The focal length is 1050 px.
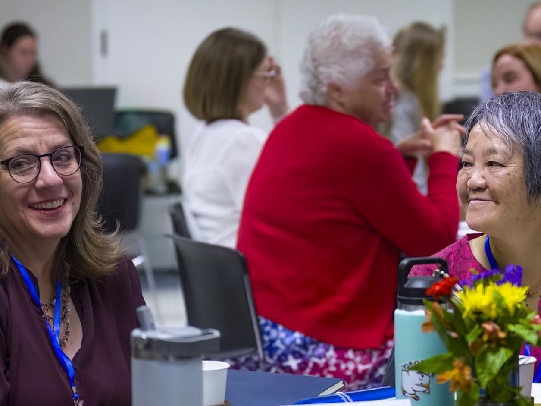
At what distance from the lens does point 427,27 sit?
5.59m

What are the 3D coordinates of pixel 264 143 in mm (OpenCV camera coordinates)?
(-19, -200, 3517)

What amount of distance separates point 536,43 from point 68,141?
2776mm

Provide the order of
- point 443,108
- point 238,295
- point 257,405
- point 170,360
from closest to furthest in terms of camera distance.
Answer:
point 170,360, point 257,405, point 238,295, point 443,108

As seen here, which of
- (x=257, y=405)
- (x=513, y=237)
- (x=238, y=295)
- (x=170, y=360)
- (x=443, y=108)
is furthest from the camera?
(x=443, y=108)

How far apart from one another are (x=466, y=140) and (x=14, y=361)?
100 centimetres

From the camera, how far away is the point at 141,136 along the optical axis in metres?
7.34

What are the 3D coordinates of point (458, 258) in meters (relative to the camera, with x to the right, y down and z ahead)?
(0.39, 0.11, 2.15)

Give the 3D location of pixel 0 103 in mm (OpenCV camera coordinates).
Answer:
(-535, -196, 2074)

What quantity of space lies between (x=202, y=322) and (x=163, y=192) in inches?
156

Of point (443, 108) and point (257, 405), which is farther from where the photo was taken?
point (443, 108)

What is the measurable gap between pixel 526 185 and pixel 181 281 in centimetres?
154

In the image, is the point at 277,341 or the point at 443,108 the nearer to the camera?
the point at 277,341

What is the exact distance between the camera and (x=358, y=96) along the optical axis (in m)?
3.31

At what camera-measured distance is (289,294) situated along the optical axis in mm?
3140

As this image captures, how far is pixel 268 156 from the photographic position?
326 centimetres

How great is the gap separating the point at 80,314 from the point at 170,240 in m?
5.82

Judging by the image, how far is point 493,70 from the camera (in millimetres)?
4366

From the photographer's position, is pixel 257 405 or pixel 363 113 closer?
pixel 257 405

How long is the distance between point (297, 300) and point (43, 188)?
1.25 m

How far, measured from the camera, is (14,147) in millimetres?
2054

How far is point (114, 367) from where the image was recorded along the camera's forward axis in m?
2.00

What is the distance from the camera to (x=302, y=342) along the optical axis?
10.2 feet
